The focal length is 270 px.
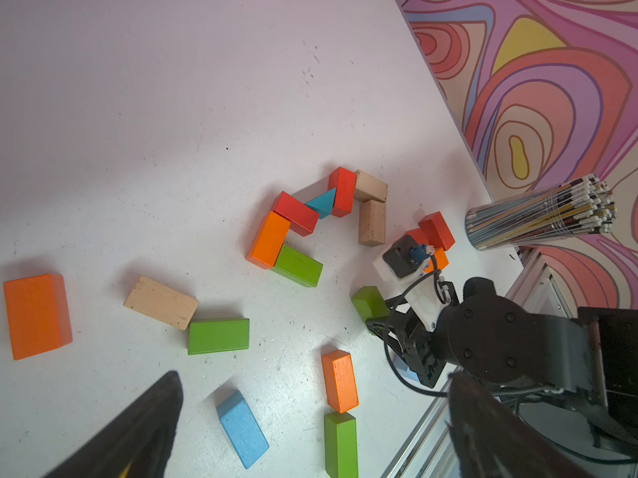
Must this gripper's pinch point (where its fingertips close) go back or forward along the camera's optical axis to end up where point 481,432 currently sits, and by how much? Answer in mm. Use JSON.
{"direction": "back", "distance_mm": 18}

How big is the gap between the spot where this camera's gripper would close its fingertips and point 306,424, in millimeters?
284

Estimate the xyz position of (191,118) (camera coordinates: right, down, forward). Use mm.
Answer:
(-158, -139, 323)

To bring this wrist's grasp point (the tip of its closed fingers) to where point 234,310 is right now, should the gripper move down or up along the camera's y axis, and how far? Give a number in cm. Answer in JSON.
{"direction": "down", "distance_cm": 2.9}

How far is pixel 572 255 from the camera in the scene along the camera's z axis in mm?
609

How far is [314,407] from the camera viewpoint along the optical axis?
33.7cm

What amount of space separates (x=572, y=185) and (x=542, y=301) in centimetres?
32.7

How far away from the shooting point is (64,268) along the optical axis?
0.806 feet

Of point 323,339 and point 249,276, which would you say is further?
point 323,339

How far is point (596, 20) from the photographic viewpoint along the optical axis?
0.43m

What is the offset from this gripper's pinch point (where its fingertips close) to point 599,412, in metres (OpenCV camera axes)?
(0.206, 0.069, 0.107)

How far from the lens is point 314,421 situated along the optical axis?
33.4cm

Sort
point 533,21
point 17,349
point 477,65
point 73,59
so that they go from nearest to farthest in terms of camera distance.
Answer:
1. point 17,349
2. point 73,59
3. point 533,21
4. point 477,65

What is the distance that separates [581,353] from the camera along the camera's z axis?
0.626 ft

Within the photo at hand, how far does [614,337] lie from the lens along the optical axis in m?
0.21

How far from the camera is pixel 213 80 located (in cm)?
34.5

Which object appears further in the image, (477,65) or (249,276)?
(477,65)

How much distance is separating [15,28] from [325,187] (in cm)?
36.9

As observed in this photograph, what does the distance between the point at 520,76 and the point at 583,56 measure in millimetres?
87

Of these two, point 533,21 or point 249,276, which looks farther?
point 533,21

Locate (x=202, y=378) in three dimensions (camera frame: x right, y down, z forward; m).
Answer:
(-0.126, 0.140, 0.285)

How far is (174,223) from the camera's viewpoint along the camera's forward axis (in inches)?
11.64

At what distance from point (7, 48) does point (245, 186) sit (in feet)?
0.84

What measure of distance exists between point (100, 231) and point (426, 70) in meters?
0.63

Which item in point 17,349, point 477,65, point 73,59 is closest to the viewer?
point 17,349

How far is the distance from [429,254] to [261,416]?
25.4cm

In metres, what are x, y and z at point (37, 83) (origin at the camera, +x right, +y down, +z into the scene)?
(-0.285, -0.147, 0.258)
